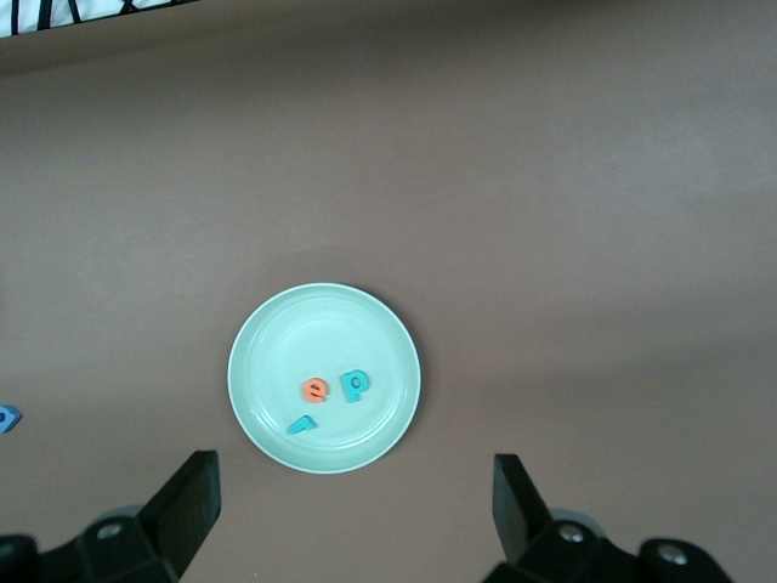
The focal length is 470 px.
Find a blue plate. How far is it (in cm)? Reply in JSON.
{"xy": [324, 337], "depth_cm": 49.9}
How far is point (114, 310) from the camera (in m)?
0.511
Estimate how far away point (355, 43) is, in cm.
48.6
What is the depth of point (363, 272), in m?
0.500
